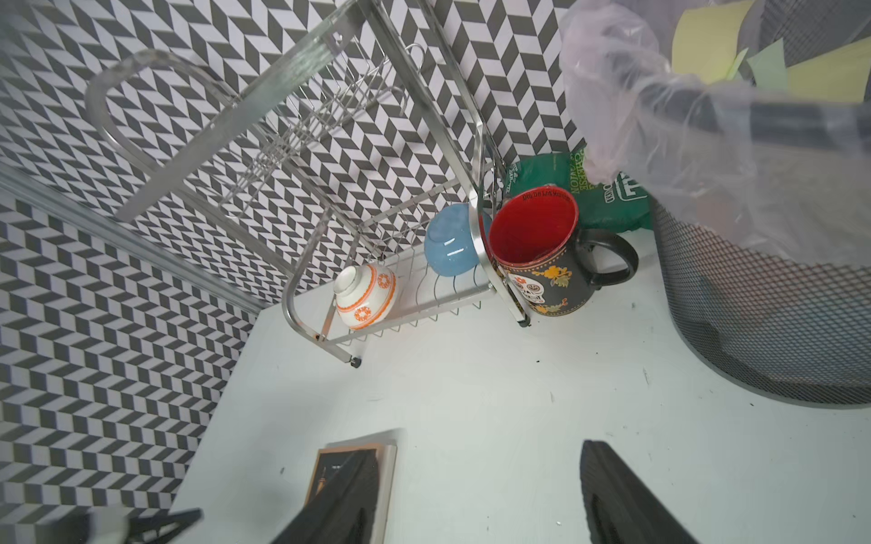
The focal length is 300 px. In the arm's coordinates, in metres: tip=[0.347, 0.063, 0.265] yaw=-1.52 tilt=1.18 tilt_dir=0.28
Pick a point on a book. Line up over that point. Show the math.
Book: pixel (389, 470)
Where the gripper would land: (586, 505)
Offset right in the picture: about -0.222 m
Offset up in the picture: about 0.036 m
Picture right, in the arm's axes = (cos(yaw), sin(yaw)) = (cos(-1.52), sin(-1.52)) = (0.051, -0.999)
Picture up, in the arm's axes = (-sin(yaw), cos(yaw)) = (0.999, 0.051)
Move = offset right * picture right + offset up * picture up = -0.222 * (0.051, -0.999) + 0.036 * (0.999, 0.051) = (0.025, 0.224) m
Target = tip + move = (0.347, 0.063) + (0.025, 0.224) = (0.372, 0.287) m
Length of the move = sqrt(0.025^2 + 0.224^2) = 0.225 m
Lined up to begin with (within 0.02 m)? 0.225 >= 0.02, so no
